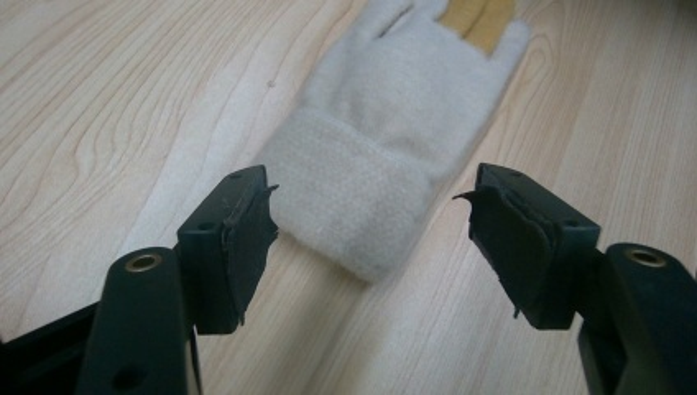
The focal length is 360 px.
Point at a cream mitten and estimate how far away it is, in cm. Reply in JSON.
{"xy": [362, 155], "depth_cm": 15.4}
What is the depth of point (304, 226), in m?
0.142
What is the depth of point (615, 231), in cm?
18.1
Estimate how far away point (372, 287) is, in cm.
15.5
